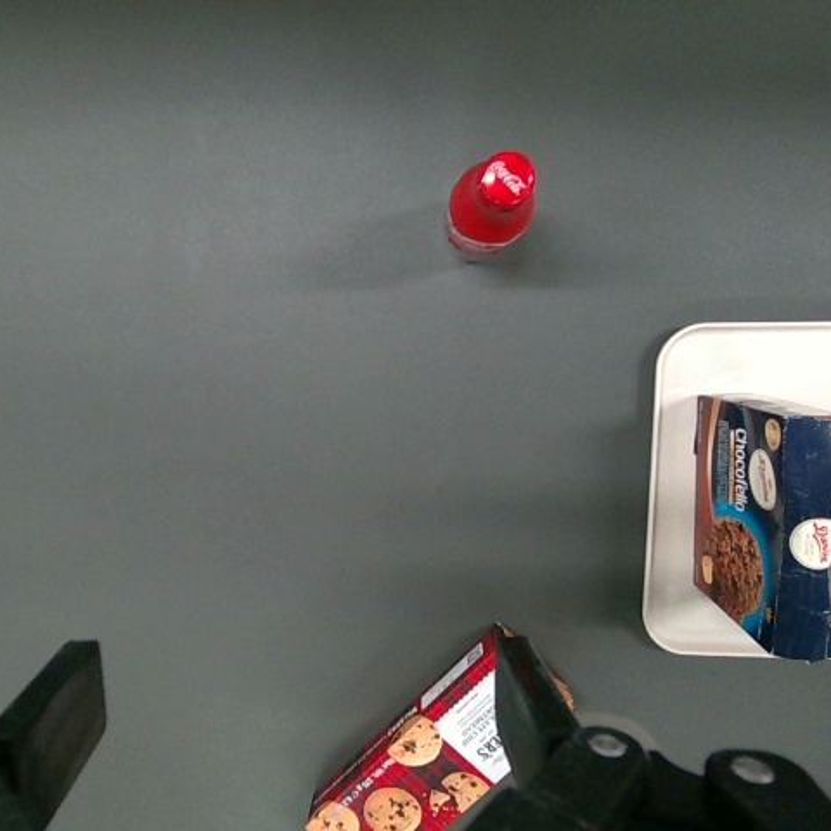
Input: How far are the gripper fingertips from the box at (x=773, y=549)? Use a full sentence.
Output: From the end effector fingertips to the box at (x=773, y=549) it is 14.4 inches.
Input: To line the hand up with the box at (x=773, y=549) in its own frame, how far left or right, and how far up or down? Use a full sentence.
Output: To center the box at (x=773, y=549) on the tool axis, the gripper moves 10.8 inches to the right and 2.5 inches down.
